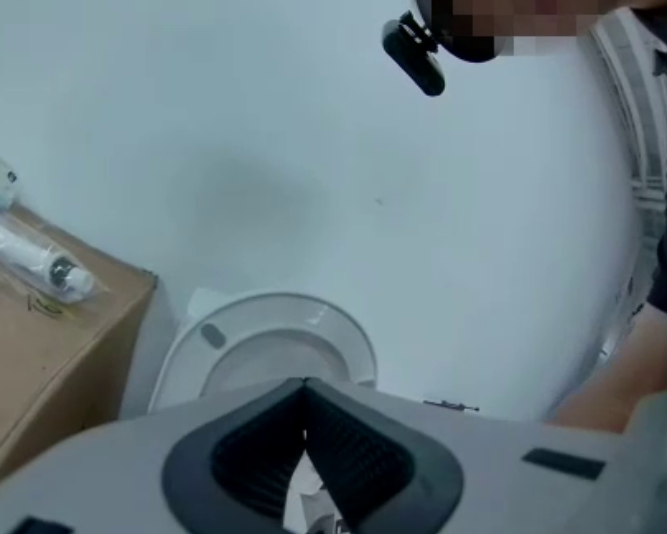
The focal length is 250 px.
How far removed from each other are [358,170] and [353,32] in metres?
0.35

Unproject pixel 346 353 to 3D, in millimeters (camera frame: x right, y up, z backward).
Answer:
(23, -137, -386)

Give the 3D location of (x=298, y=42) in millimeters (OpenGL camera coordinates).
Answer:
(-60, 500, -432)

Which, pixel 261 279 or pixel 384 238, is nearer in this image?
pixel 261 279

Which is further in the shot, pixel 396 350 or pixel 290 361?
pixel 396 350

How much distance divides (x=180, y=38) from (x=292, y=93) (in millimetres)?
278

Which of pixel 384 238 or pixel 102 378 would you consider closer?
pixel 102 378

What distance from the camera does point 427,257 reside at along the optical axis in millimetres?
680

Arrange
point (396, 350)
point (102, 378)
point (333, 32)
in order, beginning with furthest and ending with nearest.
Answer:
point (396, 350) > point (333, 32) > point (102, 378)

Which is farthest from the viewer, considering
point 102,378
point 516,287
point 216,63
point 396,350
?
point 516,287

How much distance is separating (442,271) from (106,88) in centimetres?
95.6

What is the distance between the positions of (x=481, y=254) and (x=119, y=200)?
38.89 inches

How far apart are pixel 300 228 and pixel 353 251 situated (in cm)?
14.2

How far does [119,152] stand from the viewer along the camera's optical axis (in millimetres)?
367

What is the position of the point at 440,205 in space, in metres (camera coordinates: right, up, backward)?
(0.294, 0.165, -0.653)

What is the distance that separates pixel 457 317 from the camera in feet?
2.57

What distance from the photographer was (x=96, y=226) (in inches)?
15.07

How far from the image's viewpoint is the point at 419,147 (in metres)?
0.59

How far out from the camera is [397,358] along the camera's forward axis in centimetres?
74.1

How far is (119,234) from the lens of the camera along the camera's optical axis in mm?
407

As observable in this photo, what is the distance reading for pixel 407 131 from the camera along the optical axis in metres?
0.57

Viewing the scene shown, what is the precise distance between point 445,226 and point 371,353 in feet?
1.46

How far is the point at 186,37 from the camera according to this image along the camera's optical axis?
1.145 feet
